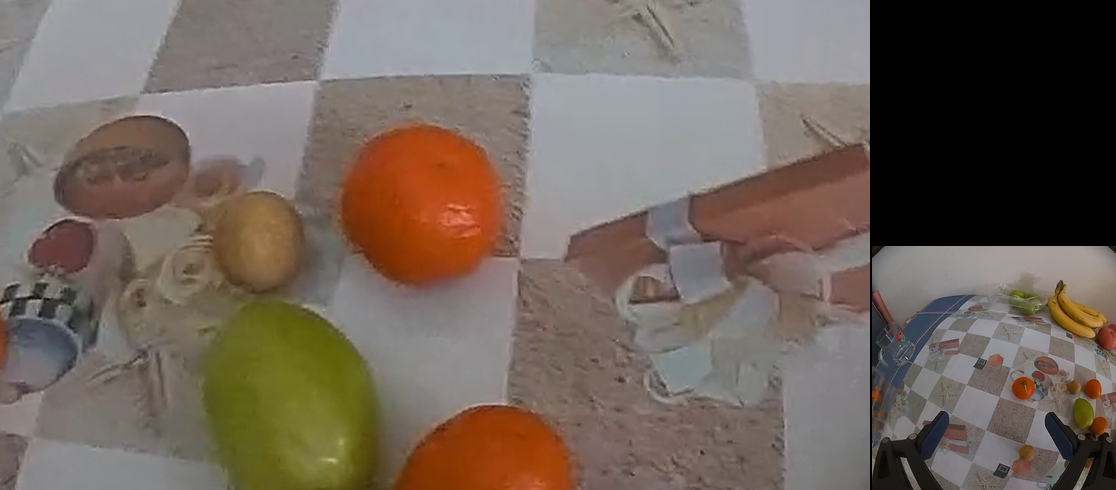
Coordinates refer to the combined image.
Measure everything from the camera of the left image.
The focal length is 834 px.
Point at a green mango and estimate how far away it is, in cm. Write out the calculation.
Position in the image: (291, 411)
Endpoints: (203, 413), (380, 407)
Apparent size = sqrt((380 - 203)^2 + (413 - 407)^2) = 177 px
Actual size ≈ 3.8 cm
Depth = focal length * actual size / apparent size = 834 * 3.8 / 177 = 17.9 cm
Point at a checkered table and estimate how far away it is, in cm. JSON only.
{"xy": [631, 125], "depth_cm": 22.5}
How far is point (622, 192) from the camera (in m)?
0.216
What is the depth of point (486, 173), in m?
0.200
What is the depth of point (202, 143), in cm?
25.7
